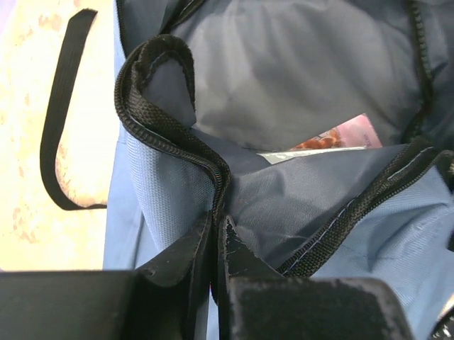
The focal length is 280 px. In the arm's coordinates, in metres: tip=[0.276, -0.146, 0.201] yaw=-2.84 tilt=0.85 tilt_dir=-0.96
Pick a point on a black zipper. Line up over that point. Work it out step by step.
Black zipper: pixel (418, 157)
Spot straight below the gripper: (272, 187)
Gap right in the picture ~ 0.102 m
Gap up in the picture ~ 0.033 m
Picture right, in the arm's axes = (cos(yaw), sin(yaw)) = (cos(-2.84), sin(-2.84)) = (-0.955, -0.297)
Picture up, in the arm's axes = (-sin(yaw), cos(yaw)) = (0.297, -0.955)
Move = gap right * picture right + gap up * picture up = 0.102 * (-0.955, -0.297) + 0.033 * (0.297, -0.955) = (-0.088, -0.062) m
New position = tip + move = (0.276, -0.146) + (-0.088, -0.062) = (0.188, -0.208) m
Distance to move = sqrt((-0.088)**2 + (-0.062)**2) = 0.108 m
Lined up to begin with (within 0.02 m)? 0.108 >= 0.02, so no
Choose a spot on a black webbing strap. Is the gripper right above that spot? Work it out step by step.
Black webbing strap: pixel (79, 24)
Spot straight below the gripper: (272, 187)
Gap right in the picture ~ -0.277 m
Gap up in the picture ~ 0.224 m
Picture right, in the arm's axes = (cos(yaw), sin(yaw)) = (cos(-2.84), sin(-2.84)) = (-0.955, -0.297)
Picture up, in the arm's axes = (-sin(yaw), cos(yaw)) = (0.297, -0.955)
Move = gap right * picture right + gap up * picture up = -0.277 * (-0.955, -0.297) + 0.224 * (0.297, -0.955) = (0.331, -0.132) m
New position = tip + move = (0.276, -0.146) + (0.331, -0.132) = (0.607, -0.278) m
Distance to move = sqrt(0.331**2 + (-0.132)**2) = 0.356 m
Lined up (within 0.02 m)? 0.356 >= 0.02, so no
